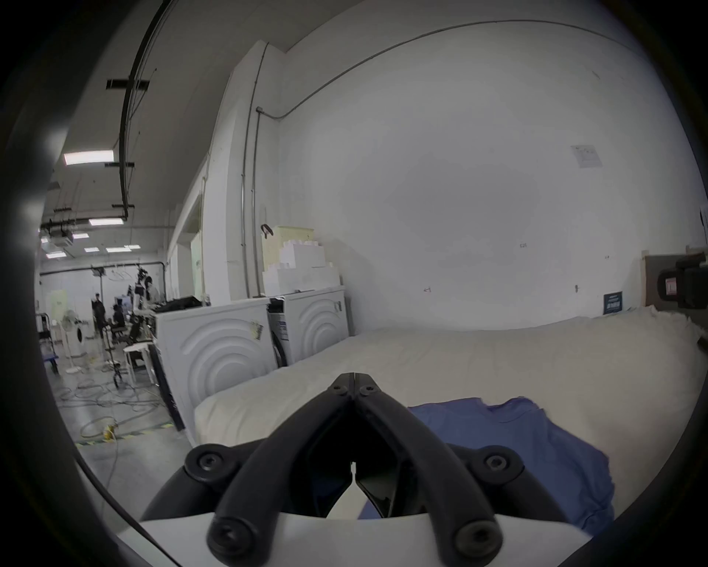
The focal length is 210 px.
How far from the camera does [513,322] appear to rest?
99.9cm

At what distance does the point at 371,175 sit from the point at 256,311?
4.118ft

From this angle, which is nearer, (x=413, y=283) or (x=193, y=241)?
(x=413, y=283)

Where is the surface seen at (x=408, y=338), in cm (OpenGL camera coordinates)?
(30.7, -30.9, -114.7)

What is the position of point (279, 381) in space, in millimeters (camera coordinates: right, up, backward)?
(-303, -391, -754)

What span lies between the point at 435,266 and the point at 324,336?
0.84 meters

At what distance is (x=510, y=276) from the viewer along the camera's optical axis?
1.00m

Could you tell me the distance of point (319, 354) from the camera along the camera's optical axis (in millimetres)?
1048

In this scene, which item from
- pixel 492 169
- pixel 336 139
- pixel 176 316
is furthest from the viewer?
pixel 336 139

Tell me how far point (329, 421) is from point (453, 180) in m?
1.44

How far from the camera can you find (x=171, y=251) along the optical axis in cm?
377.0

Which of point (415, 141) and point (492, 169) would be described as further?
point (415, 141)

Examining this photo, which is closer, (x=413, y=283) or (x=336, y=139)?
(x=413, y=283)

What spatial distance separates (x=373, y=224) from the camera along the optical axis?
1504mm

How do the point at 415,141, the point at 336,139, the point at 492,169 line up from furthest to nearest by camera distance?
the point at 336,139, the point at 415,141, the point at 492,169

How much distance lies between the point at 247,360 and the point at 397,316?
100.6 cm

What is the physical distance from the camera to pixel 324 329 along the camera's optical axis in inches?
52.12

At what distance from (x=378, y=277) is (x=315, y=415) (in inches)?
57.73

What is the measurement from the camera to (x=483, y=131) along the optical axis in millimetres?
956

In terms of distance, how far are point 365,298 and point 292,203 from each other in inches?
49.91

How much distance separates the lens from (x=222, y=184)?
5.547 ft

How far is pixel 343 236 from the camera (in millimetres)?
1673

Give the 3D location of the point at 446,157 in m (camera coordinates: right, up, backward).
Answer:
(0.609, 0.839, -1.135)
